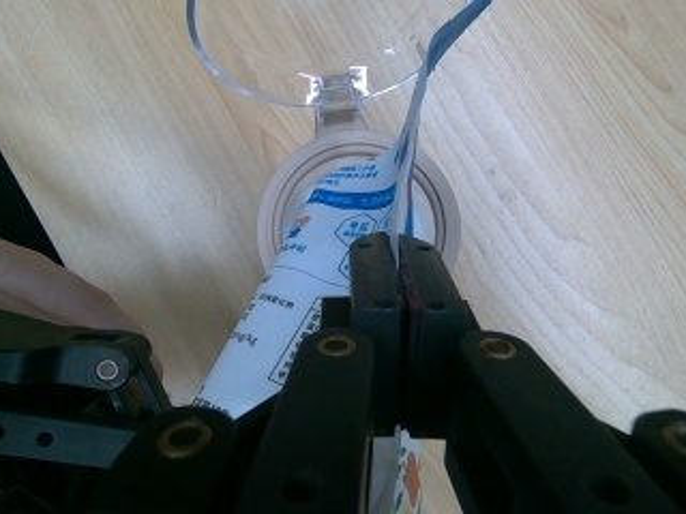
the open lid at column 305, row 54 range from camera - 279 mm
distant one of the point at column 95, row 236, the point at column 288, row 328 - The point at column 95, row 236
lens-to-point at column 234, row 401 distance - 118 mm
the point at column 500, row 116 z distance from camera - 275 mm
distance from the point at column 234, row 401 to the open lid at column 305, row 54 - 226 mm
sensor-to-point at column 579, row 61 distance - 277 mm
3D distance between the point at column 95, row 236 and the point at column 627, row 429 - 326 mm
range to the point at column 627, row 429 - 262 mm
